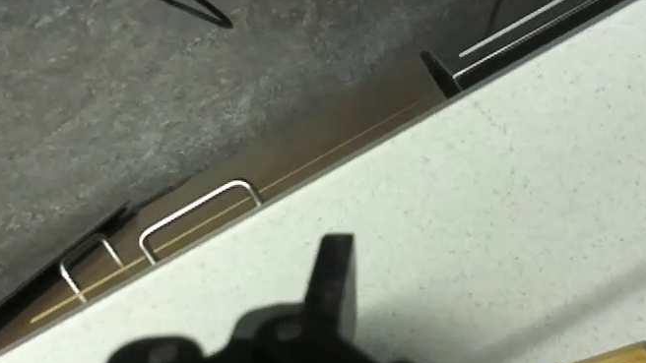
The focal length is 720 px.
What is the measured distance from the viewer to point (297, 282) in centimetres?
47.2

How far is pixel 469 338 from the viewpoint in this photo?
19.16 inches

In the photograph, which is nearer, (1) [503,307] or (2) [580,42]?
(2) [580,42]

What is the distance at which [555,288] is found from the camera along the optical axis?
0.476m

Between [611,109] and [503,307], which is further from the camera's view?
[503,307]

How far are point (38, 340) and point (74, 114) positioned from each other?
0.885 meters

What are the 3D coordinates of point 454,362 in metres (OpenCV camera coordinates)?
(0.091, 0.125, 0.493)

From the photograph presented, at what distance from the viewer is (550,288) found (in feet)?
1.561

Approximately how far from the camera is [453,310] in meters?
0.480

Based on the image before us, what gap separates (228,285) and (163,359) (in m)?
0.369

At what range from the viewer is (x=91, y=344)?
49.3cm

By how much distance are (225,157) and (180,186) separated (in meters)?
0.089

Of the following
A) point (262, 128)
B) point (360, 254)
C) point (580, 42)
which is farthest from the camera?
point (262, 128)

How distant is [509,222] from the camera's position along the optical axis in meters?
0.464

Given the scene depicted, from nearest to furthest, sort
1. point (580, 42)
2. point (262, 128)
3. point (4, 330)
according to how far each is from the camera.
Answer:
point (580, 42)
point (4, 330)
point (262, 128)

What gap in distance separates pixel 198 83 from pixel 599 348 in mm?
926

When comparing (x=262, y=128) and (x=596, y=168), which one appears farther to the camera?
(x=262, y=128)

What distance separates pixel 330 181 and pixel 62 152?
990mm

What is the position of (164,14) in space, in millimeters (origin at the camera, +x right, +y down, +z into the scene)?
(-264, -284, 1256)

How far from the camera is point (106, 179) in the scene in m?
1.330

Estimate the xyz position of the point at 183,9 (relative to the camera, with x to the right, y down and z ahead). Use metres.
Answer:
(-0.230, -0.289, 1.238)

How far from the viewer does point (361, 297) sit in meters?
0.476

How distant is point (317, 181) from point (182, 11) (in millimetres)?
863
